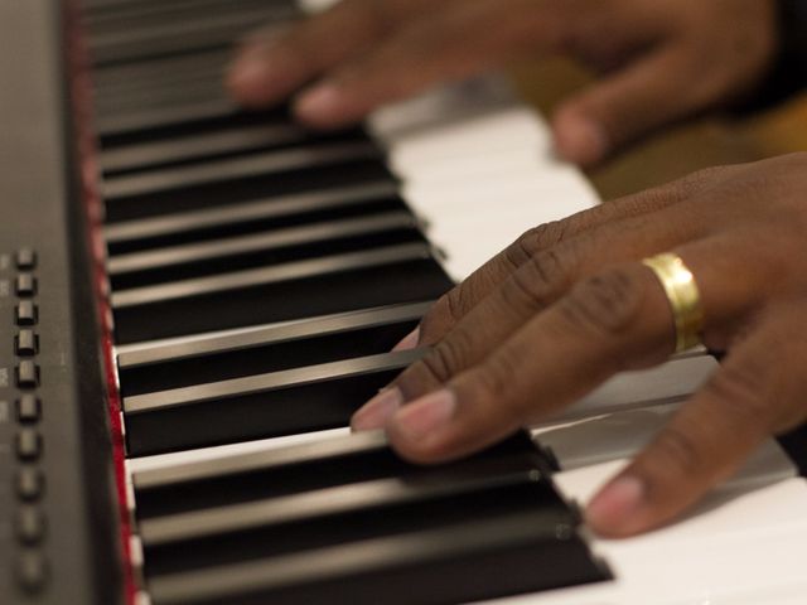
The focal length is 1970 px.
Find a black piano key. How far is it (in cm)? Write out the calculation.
Position in the image: (337, 519)
Endpoints: (144, 546), (549, 489)
Size in the image = sqrt((549 - 144)^2 + (546 - 489)^2) = 409 px
True size: about 8.4 cm
Depth = focal length * true size / size in the image = 1970 * 8.4 / 409 = 40.5 cm
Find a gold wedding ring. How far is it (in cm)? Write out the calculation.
Position in the image: (680, 298)
Endpoints: (665, 253), (695, 345)
Size in the image = sqrt((695 - 665)^2 + (345 - 253)^2) = 97 px
True size: about 2.0 cm
Depth = focal length * true size / size in the image = 1970 * 2.0 / 97 = 40.6 cm
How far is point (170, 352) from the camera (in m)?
0.471
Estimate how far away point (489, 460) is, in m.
0.416
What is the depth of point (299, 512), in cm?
40.6
